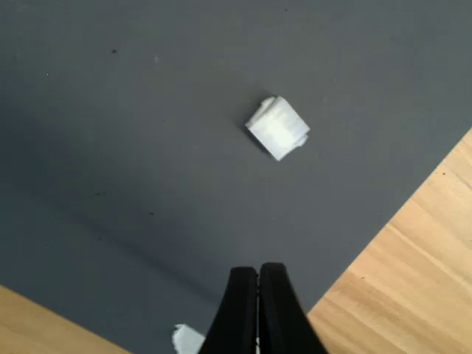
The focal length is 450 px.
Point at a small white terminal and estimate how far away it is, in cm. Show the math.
Pixel: (278, 129)
Opposite edges: (259, 106), (297, 147)
Size in pixels = sqrt((297 - 259)^2 + (147 - 106)^2) = 56 px
Physical size ≈ 3.0 cm
Depth = focal length * physical size / size in pixels = 450 * 3.0 / 56 = 24.1 cm
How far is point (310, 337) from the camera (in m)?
0.078
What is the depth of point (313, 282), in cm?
28.1
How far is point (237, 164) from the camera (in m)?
0.248
